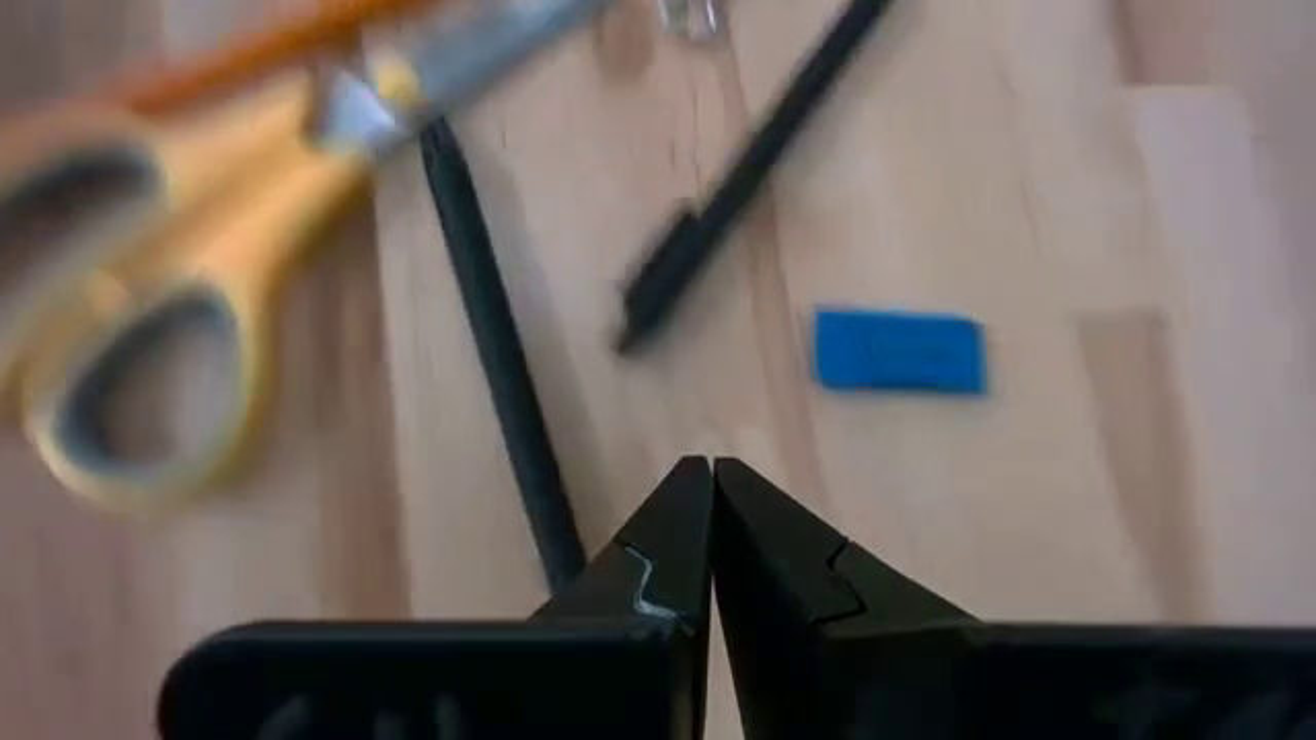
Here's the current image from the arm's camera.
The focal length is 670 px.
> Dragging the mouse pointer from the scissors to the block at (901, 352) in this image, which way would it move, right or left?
right
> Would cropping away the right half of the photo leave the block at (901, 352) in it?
no
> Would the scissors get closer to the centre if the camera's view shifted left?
yes
